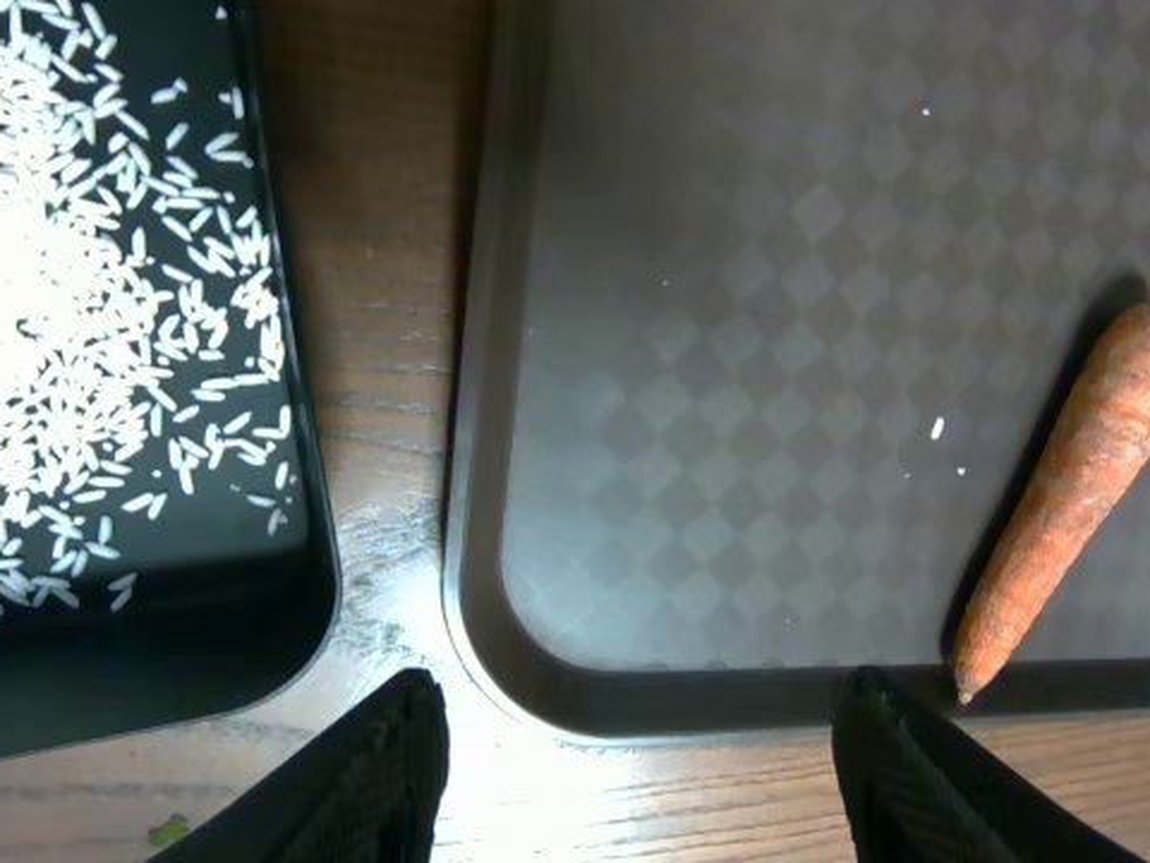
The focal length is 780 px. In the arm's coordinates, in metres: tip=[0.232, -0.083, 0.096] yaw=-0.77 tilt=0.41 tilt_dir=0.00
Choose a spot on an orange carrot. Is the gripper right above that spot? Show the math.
Orange carrot: at (1120, 408)
Going straight down, the gripper lands at: (503, 493)
Gap right in the picture ≈ 0.166 m
Gap up in the picture ≈ 0.020 m
Picture right, in the arm's axes = (cos(yaw), sin(yaw)) = (cos(-0.77), sin(-0.77)) = (0.718, -0.696)
Picture up, in the arm's axes = (-sin(yaw), cos(yaw)) = (0.696, 0.718)
Move = gap right · picture right + gap up · picture up = 0.166 · (0.718, -0.696) + 0.020 · (0.696, 0.718) = (0.133, -0.101) m
Target = tip + move = (0.232, -0.083) + (0.133, -0.101) = (0.365, -0.184) m
Distance to move = √(0.133² + (-0.101)²) = 0.167 m
Lined up (within 0.02 m)? 0.167 ≥ 0.02, so no
